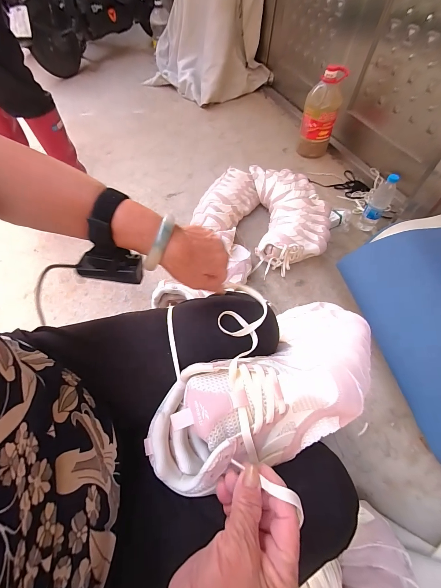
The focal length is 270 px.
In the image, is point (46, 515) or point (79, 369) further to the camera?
point (79, 369)

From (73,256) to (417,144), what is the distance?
136.2cm

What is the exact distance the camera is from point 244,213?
1051 mm

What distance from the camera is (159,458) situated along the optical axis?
263mm

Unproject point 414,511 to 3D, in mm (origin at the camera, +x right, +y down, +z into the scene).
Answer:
(421, 472, 583)

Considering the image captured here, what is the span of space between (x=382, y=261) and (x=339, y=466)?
54.8 centimetres

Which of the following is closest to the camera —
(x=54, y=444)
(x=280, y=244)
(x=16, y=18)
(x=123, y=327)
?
(x=54, y=444)

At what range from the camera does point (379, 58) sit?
1.04 meters

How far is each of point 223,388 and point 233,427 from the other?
37 millimetres

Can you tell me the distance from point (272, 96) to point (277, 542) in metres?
1.94

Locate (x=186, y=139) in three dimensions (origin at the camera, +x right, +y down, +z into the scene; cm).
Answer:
(-18.4, -83.0, 144.2)

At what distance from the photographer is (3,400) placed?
18.2 cm

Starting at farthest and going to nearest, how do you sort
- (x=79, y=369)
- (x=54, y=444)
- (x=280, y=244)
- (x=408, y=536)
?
(x=280, y=244) → (x=408, y=536) → (x=79, y=369) → (x=54, y=444)

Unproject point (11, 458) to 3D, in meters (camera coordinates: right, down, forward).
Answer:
(-0.135, 0.106, 0.173)

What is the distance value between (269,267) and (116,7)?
2.11 meters

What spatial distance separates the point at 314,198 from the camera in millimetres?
948

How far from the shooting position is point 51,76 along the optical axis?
171.9 cm

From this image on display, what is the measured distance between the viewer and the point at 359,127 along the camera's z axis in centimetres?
133.8

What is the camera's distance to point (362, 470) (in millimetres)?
638

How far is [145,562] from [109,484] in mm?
73

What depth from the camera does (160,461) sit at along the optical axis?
26.2cm

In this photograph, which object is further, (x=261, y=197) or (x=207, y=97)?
(x=207, y=97)

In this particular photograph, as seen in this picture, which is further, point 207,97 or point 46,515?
point 207,97
